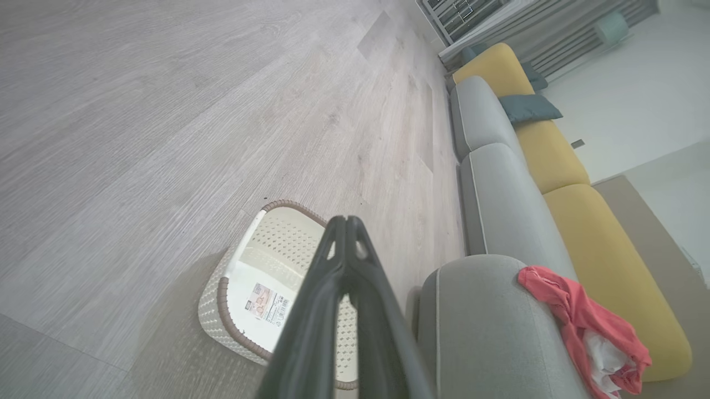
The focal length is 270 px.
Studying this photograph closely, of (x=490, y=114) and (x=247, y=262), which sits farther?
(x=490, y=114)

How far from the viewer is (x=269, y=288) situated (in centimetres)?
52.4

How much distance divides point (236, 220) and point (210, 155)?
148 millimetres

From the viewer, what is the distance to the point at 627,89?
2378mm

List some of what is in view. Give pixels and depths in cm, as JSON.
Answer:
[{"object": "clothing", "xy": [582, 322], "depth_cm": 57.2}, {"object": "basket", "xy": [260, 287], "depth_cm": 51.3}, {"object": "seat", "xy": [487, 326], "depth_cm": 61.3}]

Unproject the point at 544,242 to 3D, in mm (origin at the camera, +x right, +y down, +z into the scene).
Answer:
(836, 229, 1150)

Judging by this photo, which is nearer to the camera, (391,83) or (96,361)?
(96,361)

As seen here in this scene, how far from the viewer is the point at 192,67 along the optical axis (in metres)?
0.621

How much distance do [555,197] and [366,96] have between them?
5.258 ft

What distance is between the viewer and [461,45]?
341.7 centimetres

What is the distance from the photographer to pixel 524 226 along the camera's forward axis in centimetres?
122.1

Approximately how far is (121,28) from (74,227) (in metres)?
0.430

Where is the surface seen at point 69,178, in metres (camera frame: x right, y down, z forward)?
(-0.416, -0.016, 0.380)

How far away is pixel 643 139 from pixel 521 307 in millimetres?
2449

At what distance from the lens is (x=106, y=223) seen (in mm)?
393

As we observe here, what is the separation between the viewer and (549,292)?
0.611 metres

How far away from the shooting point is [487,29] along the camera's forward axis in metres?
3.208

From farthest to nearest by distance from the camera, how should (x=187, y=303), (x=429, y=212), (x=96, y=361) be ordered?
1. (x=429, y=212)
2. (x=187, y=303)
3. (x=96, y=361)
